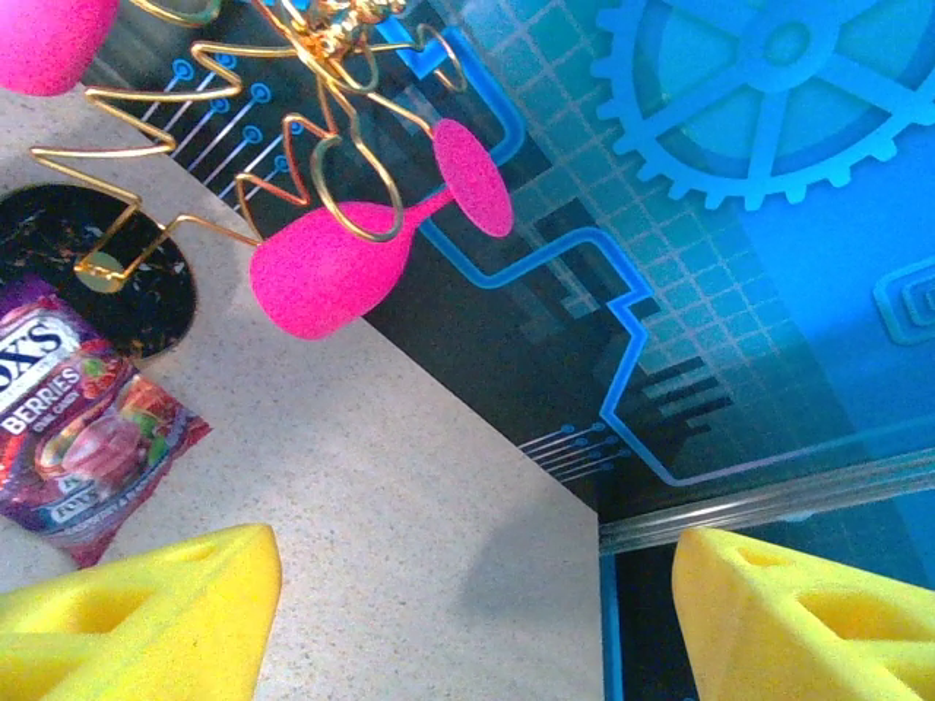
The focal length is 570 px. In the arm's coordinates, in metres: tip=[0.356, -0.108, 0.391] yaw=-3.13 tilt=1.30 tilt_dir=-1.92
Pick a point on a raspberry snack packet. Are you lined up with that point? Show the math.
Raspberry snack packet: at (92, 434)
Where the gripper would land if lowered vertically: left of the picture
Gap right in the picture: about 0.024 m
Gap up in the picture: about 0.147 m
Picture right, in the arm's axes = (cos(yaw), sin(yaw)) = (cos(-3.13), sin(-3.13)) = (-1.000, -0.012)
Picture up, in the arm's axes = (-sin(yaw), cos(yaw)) = (0.012, -1.000)
Move = gap right * picture right + gap up * picture up = 0.024 * (-1.000, -0.012) + 0.147 * (0.012, -1.000) = (-0.022, -0.147) m
New position = tip + move = (0.356, -0.108) + (-0.022, -0.147) = (0.334, -0.255) m
Length of the move = sqrt((-0.022)^2 + (-0.147)^2) = 0.149 m
Lined up (within 0.02 m)? 0.149 >= 0.02, so no
